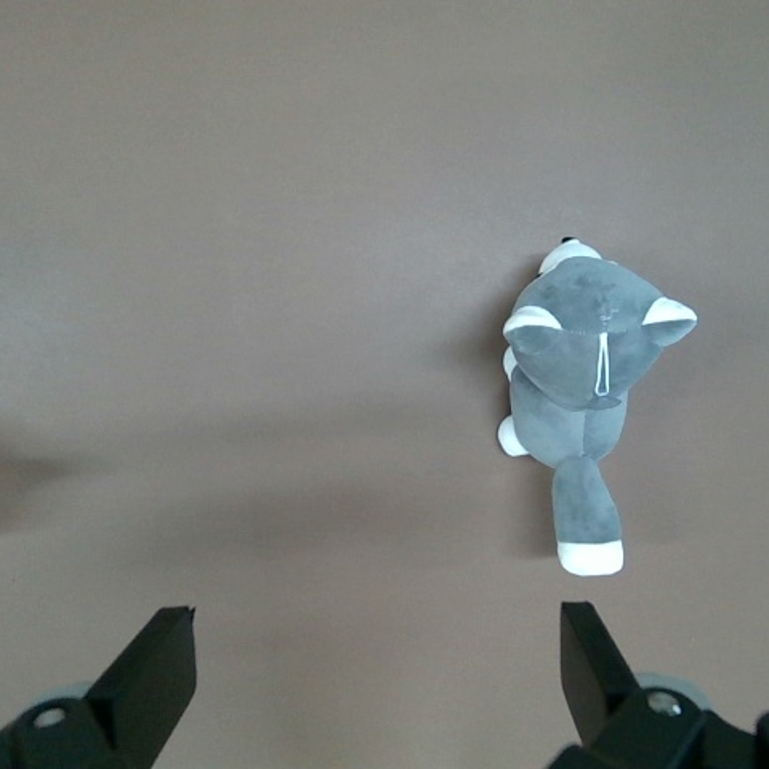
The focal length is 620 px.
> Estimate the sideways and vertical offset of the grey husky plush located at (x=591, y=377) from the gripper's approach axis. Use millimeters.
142 millimeters right / 32 millimeters up
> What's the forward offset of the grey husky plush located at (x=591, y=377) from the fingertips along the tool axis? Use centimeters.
30.1 centimeters
